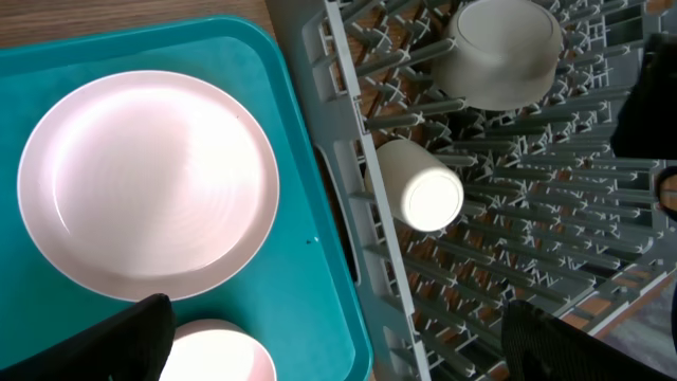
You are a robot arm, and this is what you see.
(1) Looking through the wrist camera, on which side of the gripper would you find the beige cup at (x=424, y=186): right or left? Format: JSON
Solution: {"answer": "right"}
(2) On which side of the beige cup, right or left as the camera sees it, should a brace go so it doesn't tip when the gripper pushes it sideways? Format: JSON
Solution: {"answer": "right"}
